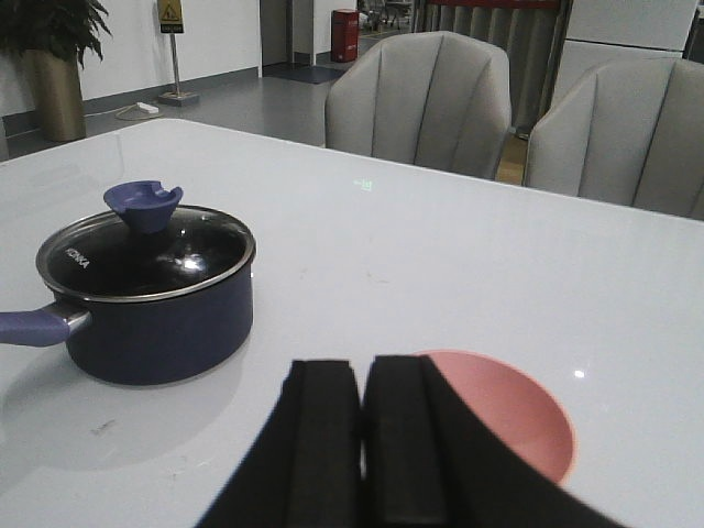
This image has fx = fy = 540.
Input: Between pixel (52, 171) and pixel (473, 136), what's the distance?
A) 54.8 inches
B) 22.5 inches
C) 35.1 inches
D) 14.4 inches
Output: C
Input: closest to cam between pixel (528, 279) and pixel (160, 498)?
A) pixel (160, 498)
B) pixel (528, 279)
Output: A
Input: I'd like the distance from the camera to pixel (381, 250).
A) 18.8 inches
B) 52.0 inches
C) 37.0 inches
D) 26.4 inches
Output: D
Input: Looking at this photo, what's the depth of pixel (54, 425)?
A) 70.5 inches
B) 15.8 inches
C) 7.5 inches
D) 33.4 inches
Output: B
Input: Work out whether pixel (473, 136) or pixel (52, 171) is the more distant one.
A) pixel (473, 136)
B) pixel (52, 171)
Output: A
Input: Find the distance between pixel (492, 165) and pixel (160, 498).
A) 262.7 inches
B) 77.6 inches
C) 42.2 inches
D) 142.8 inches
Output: C
